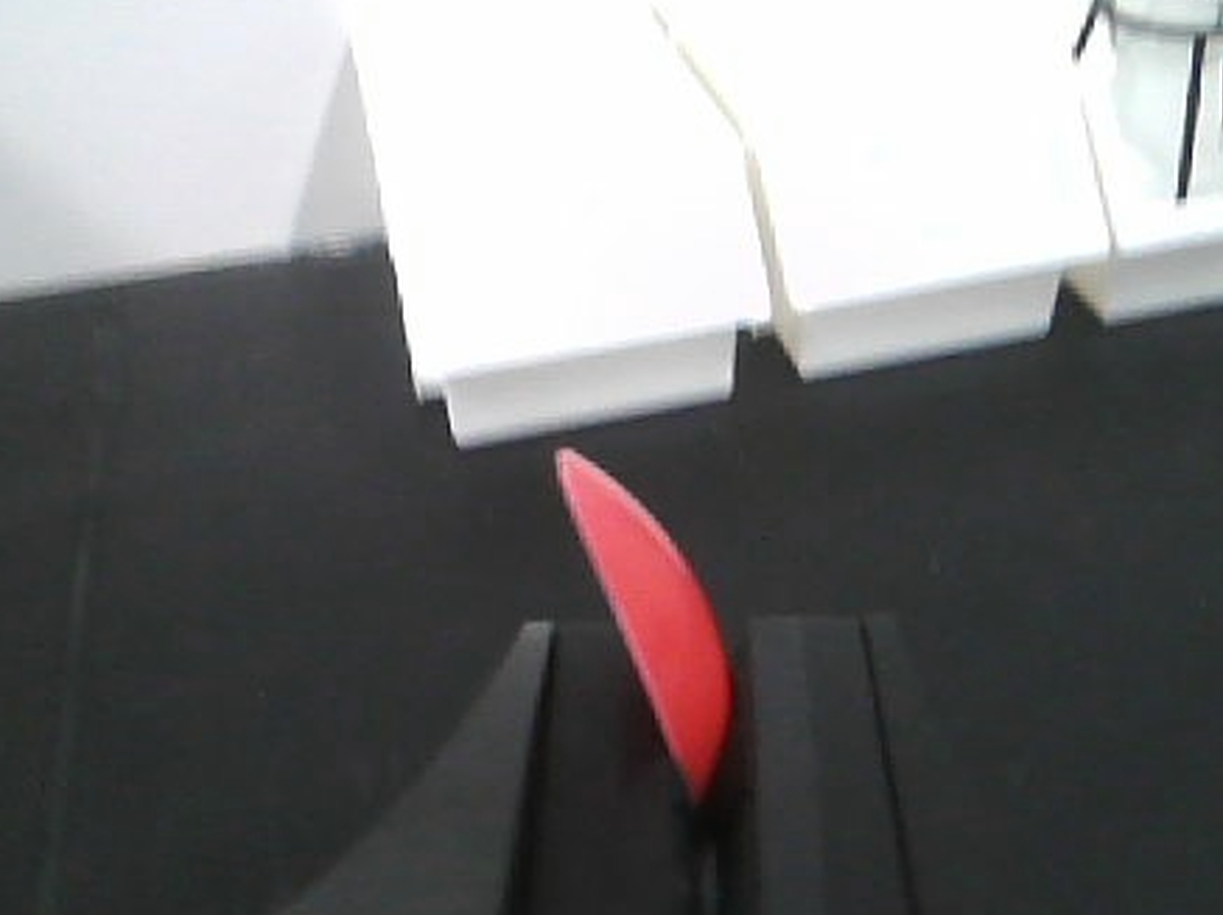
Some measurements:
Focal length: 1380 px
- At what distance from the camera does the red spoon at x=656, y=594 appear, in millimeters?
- 105mm
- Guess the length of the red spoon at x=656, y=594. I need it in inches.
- 0.9in
